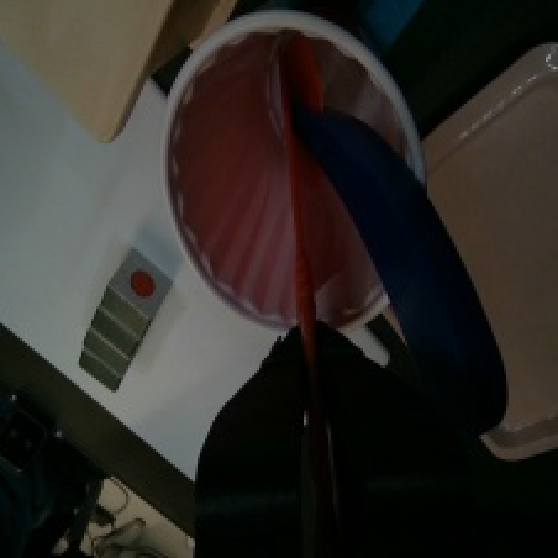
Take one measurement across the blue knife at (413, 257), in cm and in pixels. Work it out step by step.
Physical span ≈ 2.6 cm
Opposite edges: (379, 274), (450, 239)
Span in the image = √((450 - 379)² + (274 - 239)²) = 79 px
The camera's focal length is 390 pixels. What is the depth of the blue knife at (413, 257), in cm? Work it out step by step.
Depth = focal length × physical span / span in the image = 390 × 2.6 / 79 = 12.8 cm
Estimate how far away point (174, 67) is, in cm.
25.0
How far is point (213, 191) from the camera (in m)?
0.19
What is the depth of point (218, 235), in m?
0.19
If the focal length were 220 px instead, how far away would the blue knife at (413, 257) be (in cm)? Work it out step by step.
Depth = focal length × physical span / span in the image = 220 × 2.6 / 79 = 7.2 cm
